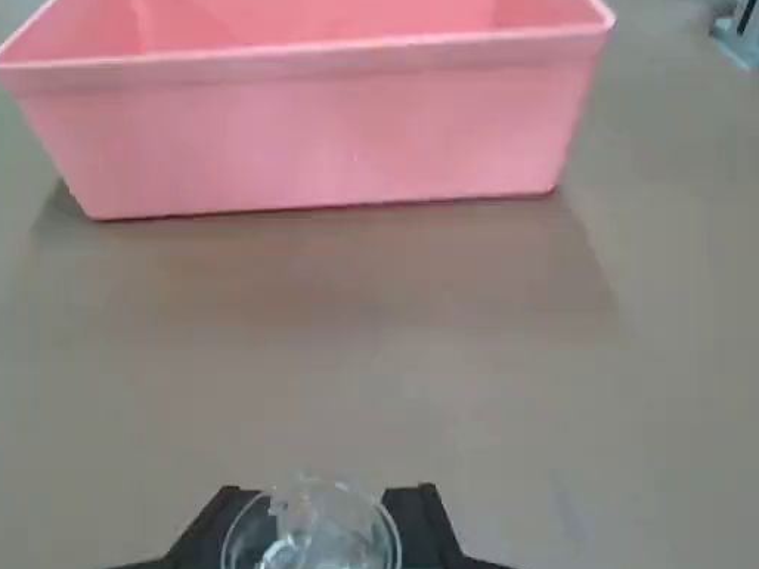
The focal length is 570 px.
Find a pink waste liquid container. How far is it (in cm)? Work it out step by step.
Location: (179, 93)
Endpoints: (14, 95), (585, 95)
Apparent span = 585 - 14 = 571 px
Actual span ≈ 30.0 cm
Depth = focal length · actual span / apparent span = 570 · 30.0 / 571 = 29.9 cm
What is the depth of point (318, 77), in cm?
29.0
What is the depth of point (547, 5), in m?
0.370
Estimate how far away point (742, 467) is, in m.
0.228
